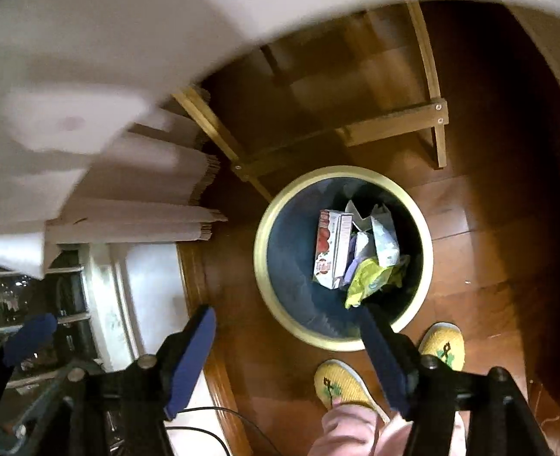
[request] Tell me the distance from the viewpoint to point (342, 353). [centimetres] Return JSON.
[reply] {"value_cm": 55.4}
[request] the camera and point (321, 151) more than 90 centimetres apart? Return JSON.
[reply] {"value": false}
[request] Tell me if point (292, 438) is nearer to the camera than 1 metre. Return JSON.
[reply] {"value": true}
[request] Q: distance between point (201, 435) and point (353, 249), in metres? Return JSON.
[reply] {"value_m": 0.702}
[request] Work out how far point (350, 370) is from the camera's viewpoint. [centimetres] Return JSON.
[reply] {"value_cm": 52.5}
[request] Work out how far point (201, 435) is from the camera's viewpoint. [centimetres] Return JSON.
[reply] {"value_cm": 58.6}
